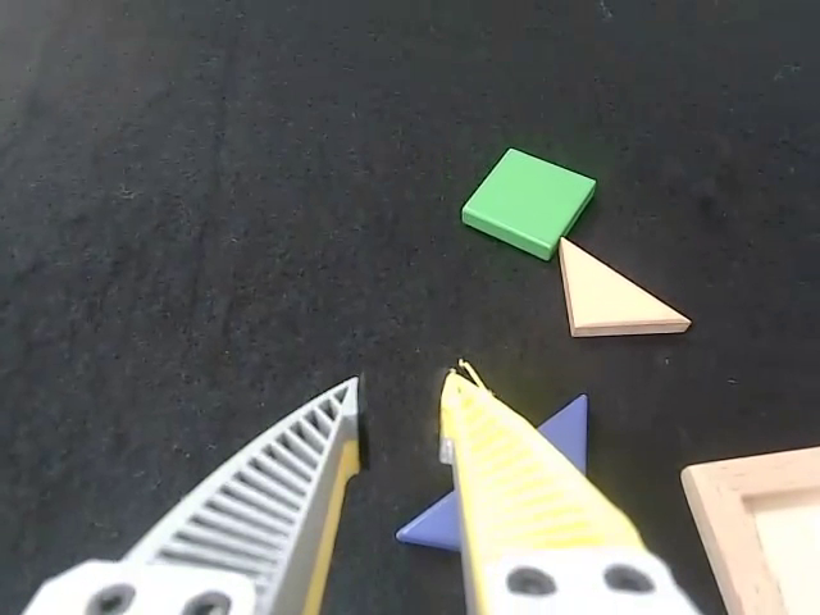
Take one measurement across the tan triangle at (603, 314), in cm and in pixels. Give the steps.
Actual size ≈ 2.2 cm
Opposite edges: (590, 336), (627, 279)
Size in pixels = sqrt((627 - 590)^2 + (336 - 279)^2) = 68 px
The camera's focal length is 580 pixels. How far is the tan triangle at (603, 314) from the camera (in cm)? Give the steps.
Depth = focal length * actual size / size in pixels = 580 * 2.2 / 68 = 18.8 cm
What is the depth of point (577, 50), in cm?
25.4
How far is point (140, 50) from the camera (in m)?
0.29
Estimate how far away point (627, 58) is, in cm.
24.8
